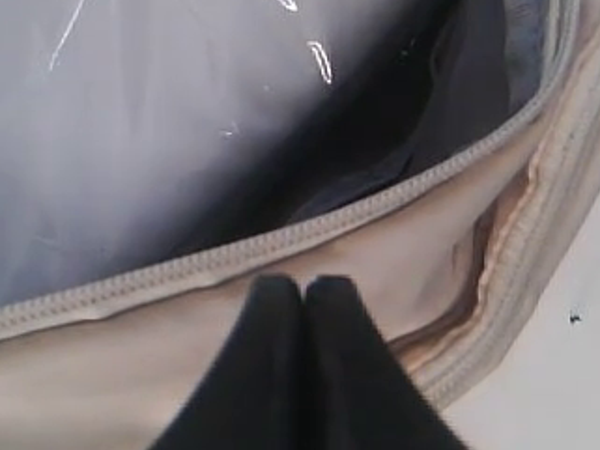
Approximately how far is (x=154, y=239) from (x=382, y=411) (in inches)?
7.55

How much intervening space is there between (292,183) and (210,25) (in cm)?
5.5

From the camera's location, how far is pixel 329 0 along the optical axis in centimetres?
27.6

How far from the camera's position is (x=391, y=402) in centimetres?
8.8

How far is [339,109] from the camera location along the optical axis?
0.921 feet

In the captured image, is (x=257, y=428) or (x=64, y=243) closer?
(x=257, y=428)

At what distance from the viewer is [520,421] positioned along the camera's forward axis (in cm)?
30.5

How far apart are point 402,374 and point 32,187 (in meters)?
0.182

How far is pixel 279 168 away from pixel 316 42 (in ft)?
0.133

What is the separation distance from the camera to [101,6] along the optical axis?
0.277 metres

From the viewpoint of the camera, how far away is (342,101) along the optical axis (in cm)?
28.0

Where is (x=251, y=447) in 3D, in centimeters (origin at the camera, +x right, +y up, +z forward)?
(-0.4, -1.9, 8.1)

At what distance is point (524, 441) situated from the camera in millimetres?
305

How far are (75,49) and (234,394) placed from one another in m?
0.208

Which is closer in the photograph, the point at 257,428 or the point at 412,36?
the point at 257,428

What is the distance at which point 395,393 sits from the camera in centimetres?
9.0

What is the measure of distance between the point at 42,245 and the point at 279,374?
176mm

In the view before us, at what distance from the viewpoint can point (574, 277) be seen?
1.016 feet

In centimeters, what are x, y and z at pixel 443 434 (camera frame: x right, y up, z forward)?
(1.3, -1.8, 8.4)

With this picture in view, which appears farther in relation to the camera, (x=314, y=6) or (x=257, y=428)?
(x=314, y=6)

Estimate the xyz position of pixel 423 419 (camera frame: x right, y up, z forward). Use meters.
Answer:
(0.011, -0.017, 0.086)
